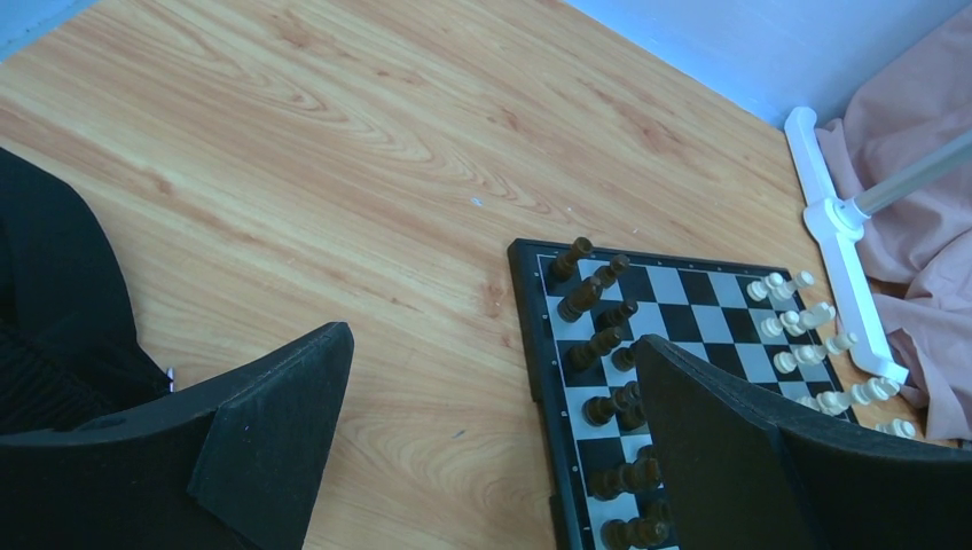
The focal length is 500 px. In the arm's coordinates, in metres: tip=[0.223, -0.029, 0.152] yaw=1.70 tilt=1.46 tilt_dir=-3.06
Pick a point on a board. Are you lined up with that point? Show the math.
Board: pixel (697, 306)
Spot straight below the gripper: (390, 452)
Gap right in the picture: about 0.220 m
Gap up in the picture: about 0.130 m
Picture right, in the arm's axes = (cos(yaw), sin(yaw)) = (cos(1.70), sin(1.70)) = (-0.129, 0.992)
Picture up, in the arm's axes = (-sin(yaw), cos(yaw)) = (-0.992, -0.129)
Move = gap right * picture right + gap up * picture up = 0.220 * (-0.129, 0.992) + 0.130 * (-0.992, -0.129) = (-0.157, 0.201) m
Target = tip + move = (0.223, -0.029) + (-0.157, 0.201) = (0.066, 0.172) m
Distance to move = sqrt((-0.157)^2 + 0.201^2) = 0.255 m
Lined up (within 0.02 m)? 0.255 >= 0.02, so no
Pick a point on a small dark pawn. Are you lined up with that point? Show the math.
Small dark pawn: pixel (565, 264)
Spot straight below the gripper: (390, 452)
Gap right in the picture: about 0.096 m
Gap up in the picture: about 0.129 m
Picture right, in the arm's axes = (cos(yaw), sin(yaw)) = (cos(1.70), sin(1.70)) = (-0.129, 0.992)
Picture up, in the arm's axes = (-sin(yaw), cos(yaw)) = (-0.992, -0.129)
Move = gap right * picture right + gap up * picture up = 0.096 * (-0.129, 0.992) + 0.129 * (-0.992, -0.129) = (-0.140, 0.079) m
Target = tip + move = (0.223, -0.029) + (-0.140, 0.079) = (0.083, 0.050) m
Distance to move = sqrt((-0.140)^2 + 0.079^2) = 0.161 m
Lined up (within 0.02 m)? 0.161 >= 0.02, so no
